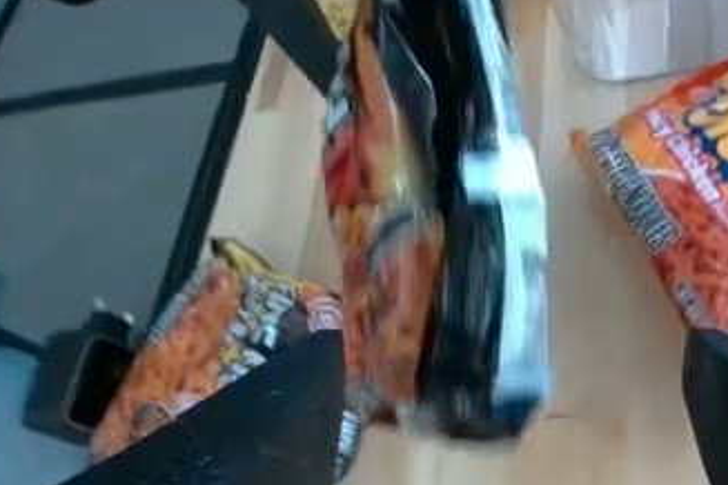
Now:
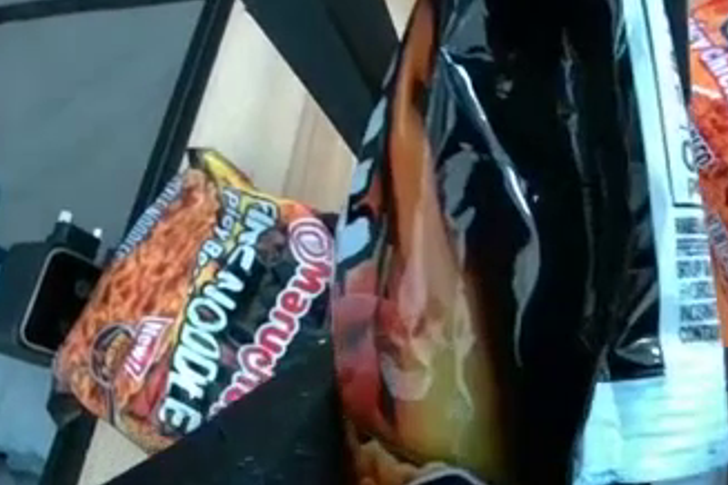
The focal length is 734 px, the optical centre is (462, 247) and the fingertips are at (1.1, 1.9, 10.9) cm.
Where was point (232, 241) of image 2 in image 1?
[255, 321]
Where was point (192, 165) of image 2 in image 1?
[215, 254]
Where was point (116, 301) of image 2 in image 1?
[150, 381]
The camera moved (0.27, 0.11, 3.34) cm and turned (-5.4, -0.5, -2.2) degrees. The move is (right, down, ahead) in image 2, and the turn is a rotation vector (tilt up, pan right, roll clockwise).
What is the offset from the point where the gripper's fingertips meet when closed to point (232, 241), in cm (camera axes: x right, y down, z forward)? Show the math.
Match in image 1: (255, 321)
Lens distortion: small
Corrected for the turn = (255, 321) rotated by (5.4, 0.5, 2.2) degrees = (261, 244)
Parallax in x = 261 - 232 = 29 px
Pixels from centre = 261 - 462 = -201 px
Depth = (focal length * move right - pixels from centre * move ahead) / parallax = (734 * 0.27 - (-201) * 3.34) / 29 = (198.18 - (-671.34)) / 29 = 869.52 / 29 = 30.0 cm
Right of the camera = (x - centre x) * depth / focal length = (232 - 462) * 30.0 / 734 = -9.4 cm
Down from the camera = (y - centre y) * depth / focal length = (241 - 247) * 30.0 / 734 = -0.2 cm
From the fingertips = (right, down, depth) - fingertips = (-9.4, -0.2, 30.0) - (1.1, 1.9, 10.9) = (-10.5, -2.1, 19.1) cm
Between the fingers? no
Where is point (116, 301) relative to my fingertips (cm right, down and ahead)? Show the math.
Match in image 1: (150, 381)
Lens distortion: small
Corrected for the turn = (150, 381) rotated by (5.4, 0.5, 2.2) degrees = (158, 298)
Parallax in x = 158 - 116 = 42 px
Pixels from centre = 158 - 462 = -304 px
Depth = (focal length * move right - pixels from centre * move ahead) / parallax = (734 * 0.27 - (-304) * 3.34) / 42 = (198.18 - (-1015.36)) / 42 = 1213.54 / 42 = 28.9 cm
Right of the camera = (x - centre x) * depth / focal length = (116 - 462) * 28.9 / 734 = -13.6 cm
Down from the camera = (y - centre y) * depth / focal length = (301 - 247) * 28.9 / 734 = 2.1 cm
From the fingertips = (right, down, depth) - fingertips = (-13.6, 2.1, 28.9) - (1.1, 1.9, 10.9) = (-14.7, 0.2, 18.0) cm
Between the fingers? no
